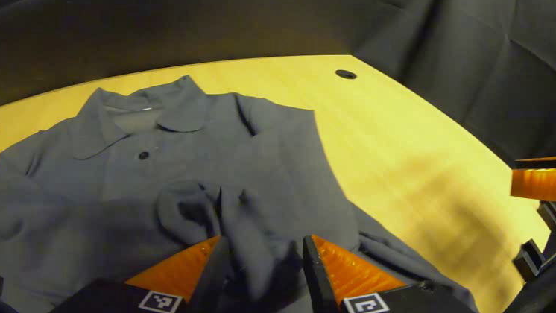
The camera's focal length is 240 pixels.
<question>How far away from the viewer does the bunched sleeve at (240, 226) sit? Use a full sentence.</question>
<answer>From the viewpoint of this photo, the bunched sleeve at (240, 226) is 7.8 inches away.</answer>
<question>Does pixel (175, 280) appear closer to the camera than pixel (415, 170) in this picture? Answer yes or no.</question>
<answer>Yes</answer>
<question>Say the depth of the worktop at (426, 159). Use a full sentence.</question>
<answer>The z-distance from the camera to the worktop at (426, 159) is 13.1 inches.</answer>
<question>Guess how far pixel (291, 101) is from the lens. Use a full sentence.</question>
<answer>Pixel (291, 101) appears at a camera distance of 15.8 inches.</answer>
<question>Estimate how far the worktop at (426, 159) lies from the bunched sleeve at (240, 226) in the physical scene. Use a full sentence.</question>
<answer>The bunched sleeve at (240, 226) and the worktop at (426, 159) sit about 12.2 inches from each other.</answer>
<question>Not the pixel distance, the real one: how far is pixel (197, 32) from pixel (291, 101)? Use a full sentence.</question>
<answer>Pixel (291, 101) lies at a distance from pixel (197, 32) of about 9.8 inches.</answer>
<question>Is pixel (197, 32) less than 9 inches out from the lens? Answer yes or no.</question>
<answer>No</answer>
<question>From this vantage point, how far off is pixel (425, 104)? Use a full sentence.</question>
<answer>The distance between the lens and pixel (425, 104) is 18.7 inches.</answer>
